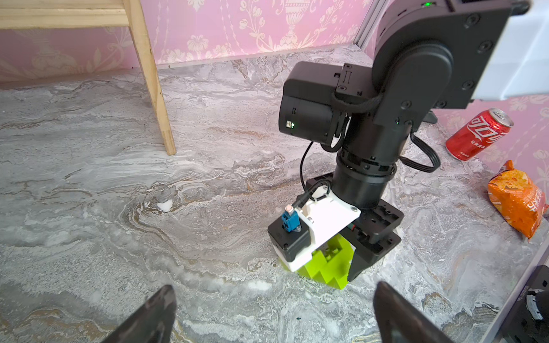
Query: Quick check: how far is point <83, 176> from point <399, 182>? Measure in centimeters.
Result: 57.5 centimeters
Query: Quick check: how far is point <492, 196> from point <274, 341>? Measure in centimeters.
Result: 53.7 centimeters
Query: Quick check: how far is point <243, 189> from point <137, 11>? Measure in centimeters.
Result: 25.2 centimeters
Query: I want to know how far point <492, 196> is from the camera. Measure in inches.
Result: 18.3 inches
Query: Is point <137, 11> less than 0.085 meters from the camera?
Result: No
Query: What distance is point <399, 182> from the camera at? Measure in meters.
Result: 0.459 meters
